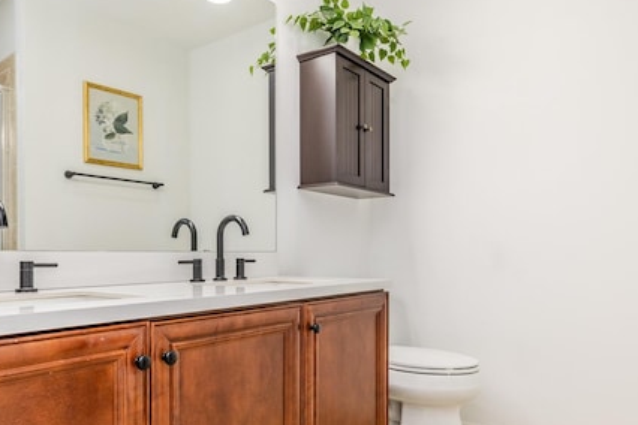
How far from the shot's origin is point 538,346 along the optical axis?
91.3 inches

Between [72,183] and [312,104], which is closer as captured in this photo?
[72,183]

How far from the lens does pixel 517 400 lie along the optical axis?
2348mm

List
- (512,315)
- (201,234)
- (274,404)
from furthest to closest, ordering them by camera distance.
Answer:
(512,315) > (201,234) > (274,404)

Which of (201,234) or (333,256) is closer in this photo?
(201,234)

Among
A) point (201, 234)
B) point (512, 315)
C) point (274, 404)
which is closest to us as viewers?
point (274, 404)

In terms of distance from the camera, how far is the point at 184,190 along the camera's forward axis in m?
1.89

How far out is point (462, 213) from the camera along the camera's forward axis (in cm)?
257

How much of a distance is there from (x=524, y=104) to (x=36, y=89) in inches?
79.7

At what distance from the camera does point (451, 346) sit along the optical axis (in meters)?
2.55

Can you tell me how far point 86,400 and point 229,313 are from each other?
0.40 metres

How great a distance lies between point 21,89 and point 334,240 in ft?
5.03

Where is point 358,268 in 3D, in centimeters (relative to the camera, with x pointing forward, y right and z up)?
(276, 22, -31)

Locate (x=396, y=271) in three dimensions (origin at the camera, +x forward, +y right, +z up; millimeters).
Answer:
(2768, 423, -328)

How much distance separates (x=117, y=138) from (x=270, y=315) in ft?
2.69

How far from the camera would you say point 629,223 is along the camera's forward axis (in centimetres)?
214

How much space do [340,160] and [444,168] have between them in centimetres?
68

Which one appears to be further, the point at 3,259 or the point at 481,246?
the point at 481,246

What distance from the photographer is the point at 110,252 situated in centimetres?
163

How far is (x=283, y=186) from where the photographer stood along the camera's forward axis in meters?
2.28

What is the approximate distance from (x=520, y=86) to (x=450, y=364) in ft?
4.42

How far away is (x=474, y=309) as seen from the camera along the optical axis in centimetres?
250

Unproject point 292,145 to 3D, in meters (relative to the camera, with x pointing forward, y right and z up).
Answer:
(2.33, -0.12, 0.30)
